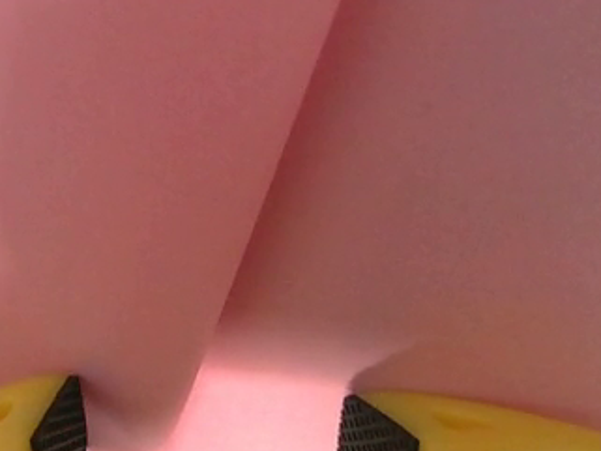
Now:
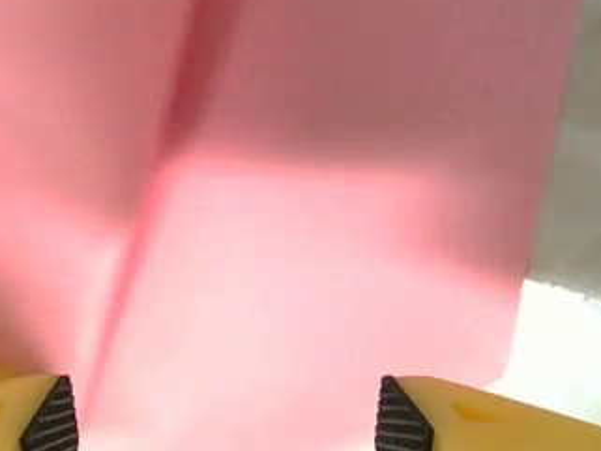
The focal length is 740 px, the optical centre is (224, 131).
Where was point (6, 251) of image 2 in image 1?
hidden
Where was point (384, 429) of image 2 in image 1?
on the gripper
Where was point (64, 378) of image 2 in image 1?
on the gripper
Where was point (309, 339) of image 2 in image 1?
out of view
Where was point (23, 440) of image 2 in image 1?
on the gripper
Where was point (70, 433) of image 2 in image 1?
on the gripper
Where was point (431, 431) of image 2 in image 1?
on the gripper
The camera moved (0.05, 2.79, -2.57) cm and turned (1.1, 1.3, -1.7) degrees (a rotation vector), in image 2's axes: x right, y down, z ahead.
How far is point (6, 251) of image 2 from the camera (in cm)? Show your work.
Same point in image 1: hidden, so can't triangulate
Depth by eye: about 14.1 cm
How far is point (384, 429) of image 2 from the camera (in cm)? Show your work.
Same point in image 1: it moves with the camera, so can't triangulate
Depth by eye: about 9.0 cm
